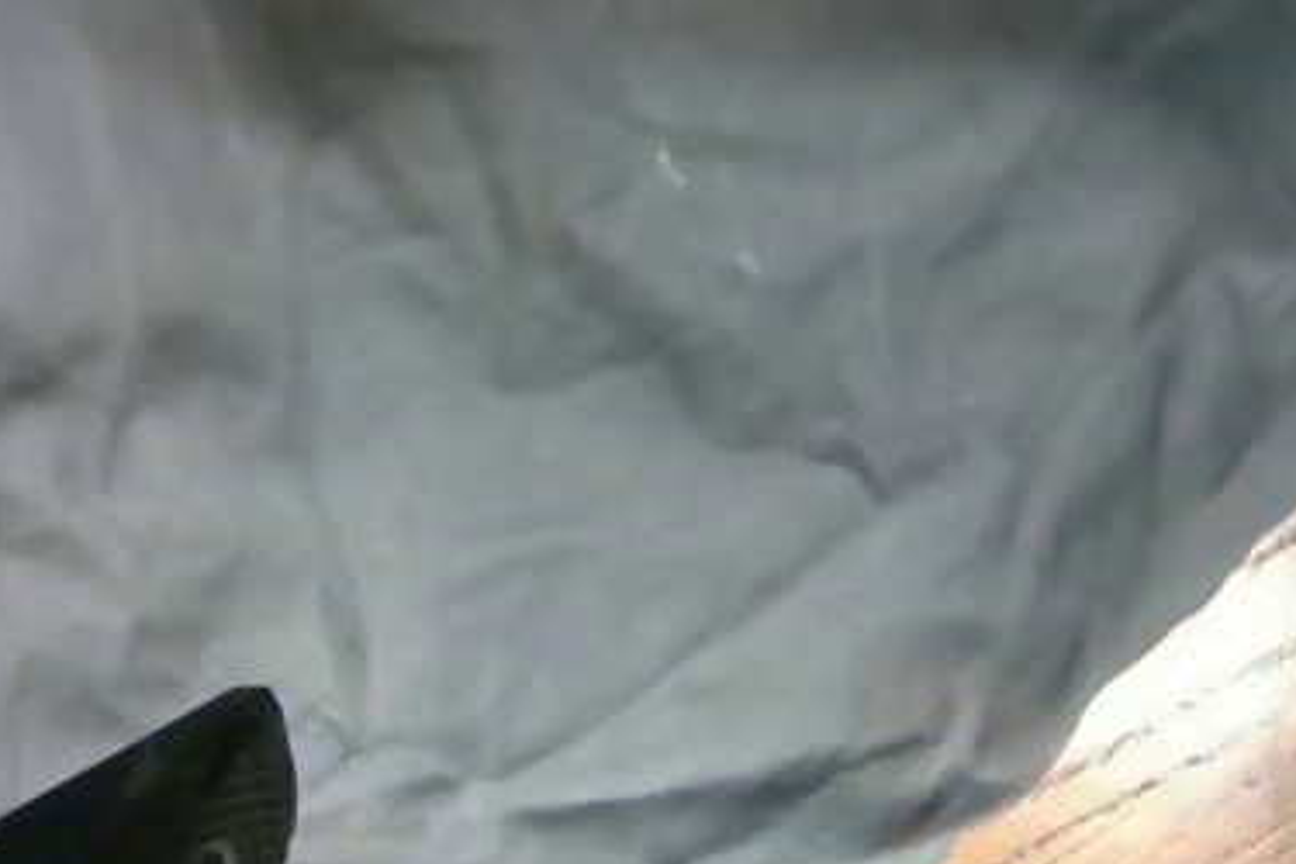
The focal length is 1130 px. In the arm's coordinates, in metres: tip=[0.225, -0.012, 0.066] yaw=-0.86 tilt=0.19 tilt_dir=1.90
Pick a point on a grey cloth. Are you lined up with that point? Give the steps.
Grey cloth: pixel (568, 298)
Going straight down, the gripper lands at: (898, 412)
Error right in the picture ≈ -0.052 m
Error up in the picture ≈ 0.015 m
Picture right, in the arm's axes = (cos(yaw), sin(yaw)) = (cos(-0.86), sin(-0.86)) = (0.652, -0.758)
Picture up, in the arm's axes = (-sin(yaw), cos(yaw)) = (0.758, 0.652)
Move = error right × picture right + error up × picture up = -0.052 × (0.652, -0.758) + 0.015 × (0.758, 0.652) = (-0.023, 0.049) m
Goal = tip + move = (0.225, -0.012) + (-0.023, 0.049) = (0.202, 0.037) m
Distance to move = √((-0.023)² + 0.049²) = 0.054 m
Lined up (within 0.02 m)? 0.054 ≥ 0.02, so no
